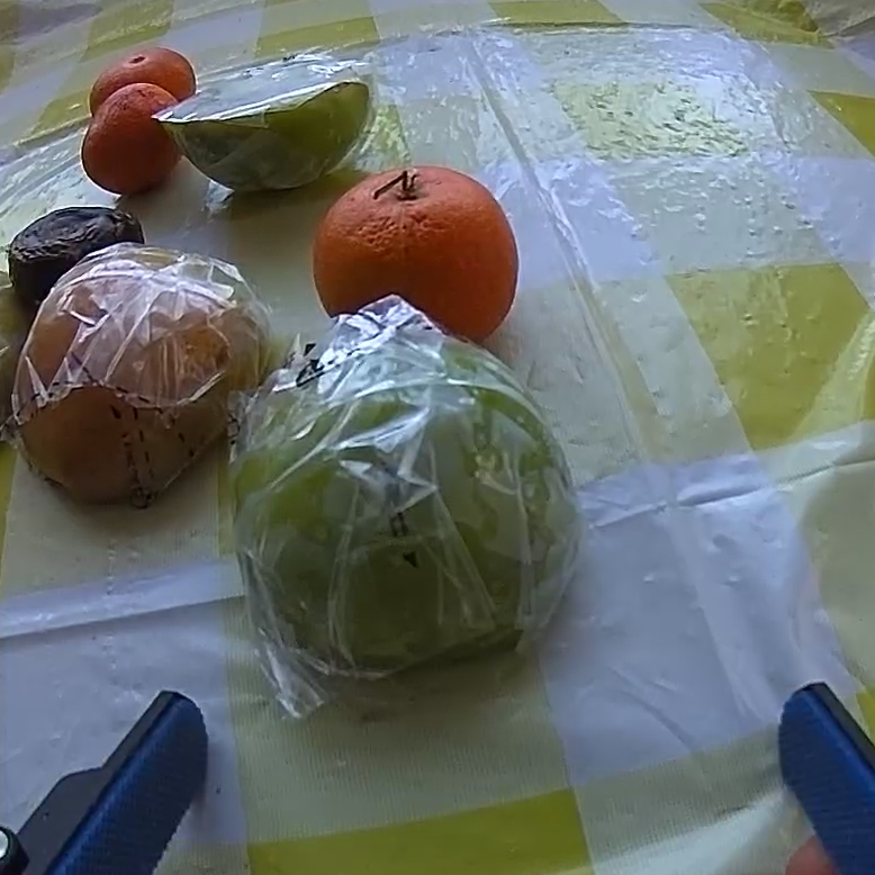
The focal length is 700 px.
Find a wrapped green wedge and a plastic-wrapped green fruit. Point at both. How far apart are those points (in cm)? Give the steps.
Wrapped green wedge: at (273, 132), depth ~ 15.7 cm
Plastic-wrapped green fruit: at (403, 503), depth ~ 9.8 cm
Gap in the image plane ~ 10.8 cm
Depth gap = 15.7 - 9.8 = 5.9 cm
Total distance = sqrt(gap in the image plane**2 + depth gap**2) = sqrt(10.8**2 + 5.9**2) = 12.3 cm
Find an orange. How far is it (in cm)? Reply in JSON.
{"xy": [416, 250], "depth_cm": 12.6}
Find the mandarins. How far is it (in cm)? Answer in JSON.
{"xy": [135, 120], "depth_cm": 17.3}
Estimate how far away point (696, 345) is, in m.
0.157
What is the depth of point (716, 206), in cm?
18.6
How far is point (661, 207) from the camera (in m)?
0.184
